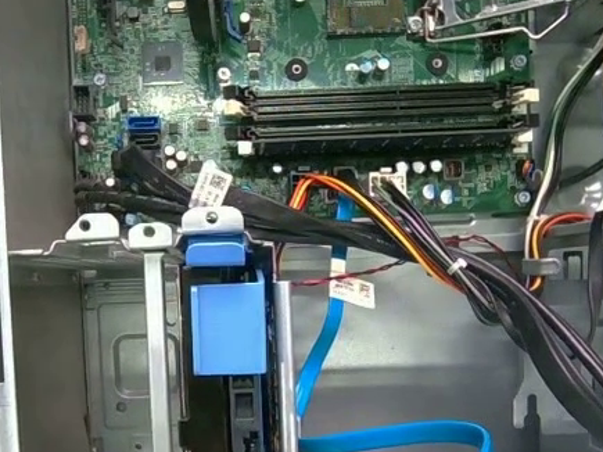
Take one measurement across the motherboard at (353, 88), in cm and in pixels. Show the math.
Real size ≈ 23.7 cm
Opposite edges: (74, 88), (530, 88)
Size in the image = 530 − 74 = 456 px
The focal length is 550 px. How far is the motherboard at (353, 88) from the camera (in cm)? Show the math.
Depth = focal length × real size ÷ size in the image = 550 × 23.7 ÷ 456 = 28.6 cm
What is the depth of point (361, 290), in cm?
25.8
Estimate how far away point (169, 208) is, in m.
0.241
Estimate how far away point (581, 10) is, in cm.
26.8
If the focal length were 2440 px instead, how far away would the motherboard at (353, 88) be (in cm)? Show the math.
Depth = focal length × real size ÷ size in the image = 2440 × 23.7 ÷ 456 = 126.8 cm
